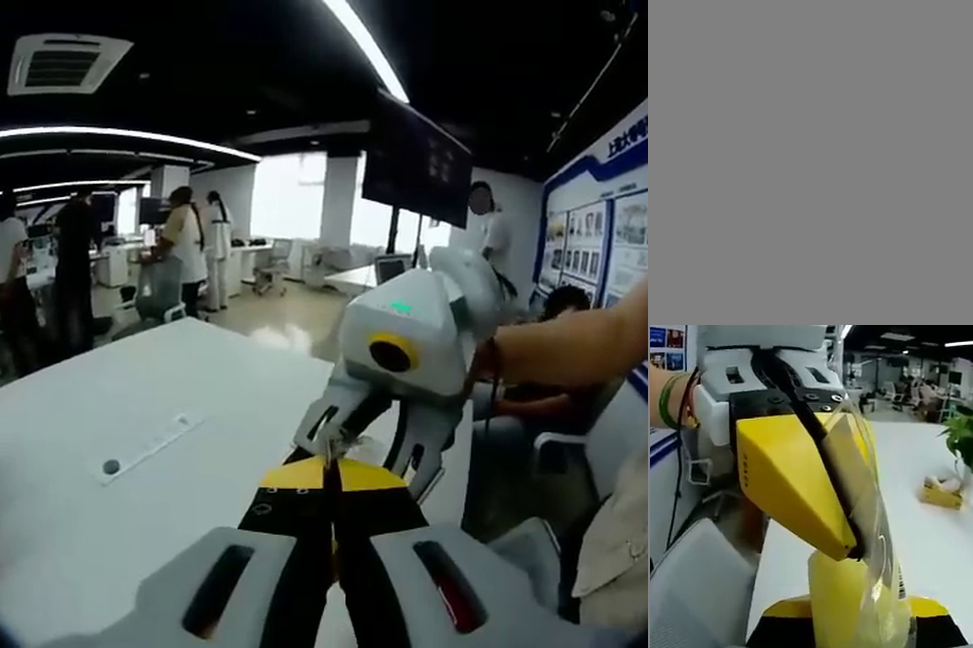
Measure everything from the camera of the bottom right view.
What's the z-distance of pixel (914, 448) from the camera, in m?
Around 1.090 metres.

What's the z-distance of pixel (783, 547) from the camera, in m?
Around 0.521 metres.

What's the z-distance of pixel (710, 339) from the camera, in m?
Around 0.097 metres.

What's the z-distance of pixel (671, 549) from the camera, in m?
Around 0.320 metres.

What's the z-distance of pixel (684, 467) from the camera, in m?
Around 1.880 metres.

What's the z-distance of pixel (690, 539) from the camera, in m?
Around 0.351 metres.

